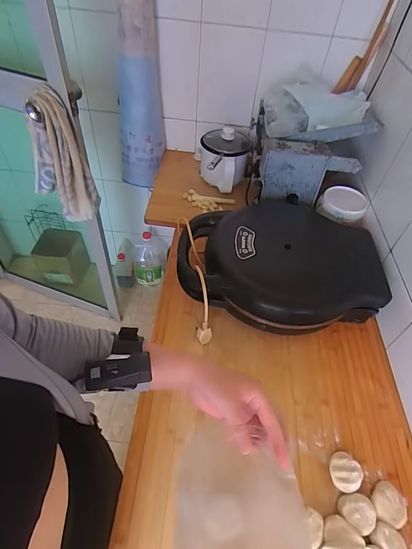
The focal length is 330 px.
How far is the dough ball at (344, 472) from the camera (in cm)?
61.1
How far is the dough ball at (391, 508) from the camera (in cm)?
59.1
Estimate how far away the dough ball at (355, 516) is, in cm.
57.3
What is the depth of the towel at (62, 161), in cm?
90.8
